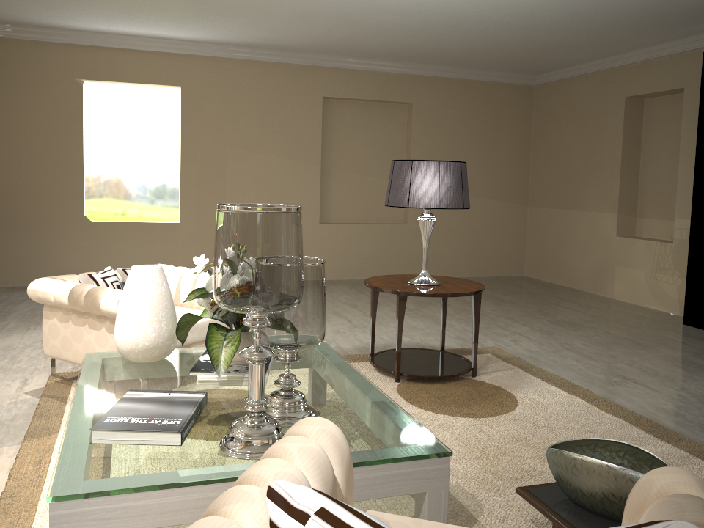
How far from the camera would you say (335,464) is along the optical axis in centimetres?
135

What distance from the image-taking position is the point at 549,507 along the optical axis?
1.88m

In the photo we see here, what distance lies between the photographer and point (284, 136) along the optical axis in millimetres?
6654

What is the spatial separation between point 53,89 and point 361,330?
3.72 metres

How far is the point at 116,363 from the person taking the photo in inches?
271

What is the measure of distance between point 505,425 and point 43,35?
5322mm

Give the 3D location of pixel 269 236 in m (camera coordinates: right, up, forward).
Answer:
(-0.21, 0.07, 1.68)

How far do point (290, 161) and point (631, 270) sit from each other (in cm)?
350

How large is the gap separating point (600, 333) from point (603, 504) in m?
3.28

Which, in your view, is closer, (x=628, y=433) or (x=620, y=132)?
(x=628, y=433)

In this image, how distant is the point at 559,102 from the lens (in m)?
7.10

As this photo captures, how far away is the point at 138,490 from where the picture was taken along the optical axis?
3554 mm

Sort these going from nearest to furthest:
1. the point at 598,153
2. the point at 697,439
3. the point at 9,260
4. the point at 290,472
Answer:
1. the point at 290,472
2. the point at 697,439
3. the point at 9,260
4. the point at 598,153

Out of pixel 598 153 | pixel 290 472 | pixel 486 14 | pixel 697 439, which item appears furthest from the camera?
pixel 598 153

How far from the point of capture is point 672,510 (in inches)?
43.1

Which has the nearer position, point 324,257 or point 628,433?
point 628,433

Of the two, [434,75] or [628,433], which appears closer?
[628,433]

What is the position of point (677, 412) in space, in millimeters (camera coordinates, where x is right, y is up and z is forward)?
(1570, -715, 3190)

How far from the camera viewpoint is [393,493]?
1833 mm

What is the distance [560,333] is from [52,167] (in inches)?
185

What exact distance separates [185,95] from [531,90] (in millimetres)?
3936

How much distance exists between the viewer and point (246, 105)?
21.3 feet

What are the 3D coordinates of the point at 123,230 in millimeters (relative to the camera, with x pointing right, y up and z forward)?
(-2220, 325, 6275)
